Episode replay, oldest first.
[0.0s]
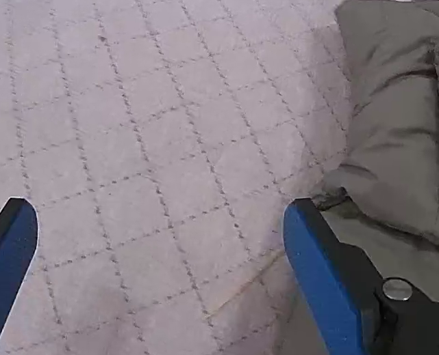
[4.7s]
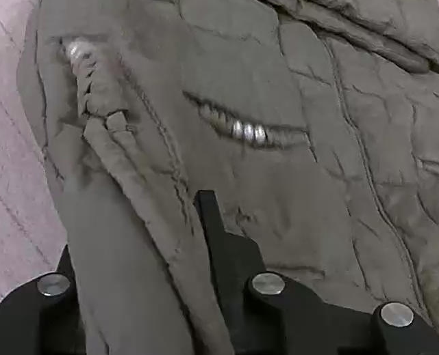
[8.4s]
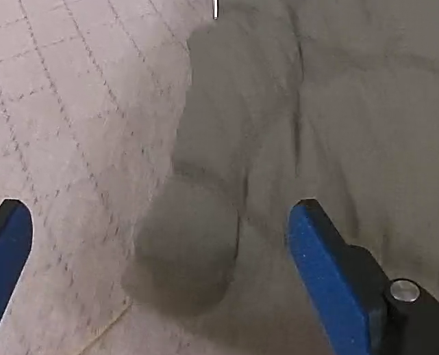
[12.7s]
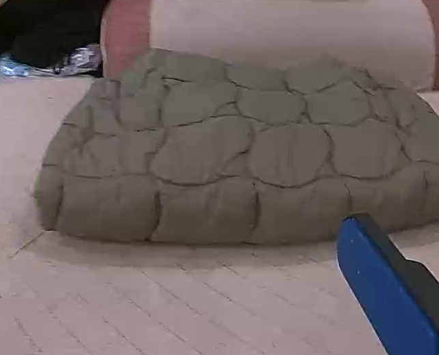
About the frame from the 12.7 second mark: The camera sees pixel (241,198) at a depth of 16.7 in.
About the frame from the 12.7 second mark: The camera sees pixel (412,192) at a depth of 17.6 in.
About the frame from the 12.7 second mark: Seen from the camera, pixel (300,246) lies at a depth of 18.7 in.
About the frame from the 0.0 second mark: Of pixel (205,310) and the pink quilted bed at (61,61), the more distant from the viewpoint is the pink quilted bed at (61,61).
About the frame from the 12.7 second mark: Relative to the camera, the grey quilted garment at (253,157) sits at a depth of 17.5 in.
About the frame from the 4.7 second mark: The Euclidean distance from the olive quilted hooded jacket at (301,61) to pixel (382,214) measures 5.7 in.
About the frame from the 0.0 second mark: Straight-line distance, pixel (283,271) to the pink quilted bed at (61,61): 7.8 in.
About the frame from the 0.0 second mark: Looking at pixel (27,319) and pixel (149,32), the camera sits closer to pixel (27,319).
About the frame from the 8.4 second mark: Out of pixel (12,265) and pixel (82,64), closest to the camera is pixel (12,265).
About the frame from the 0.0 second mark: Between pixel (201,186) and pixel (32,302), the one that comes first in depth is pixel (32,302).
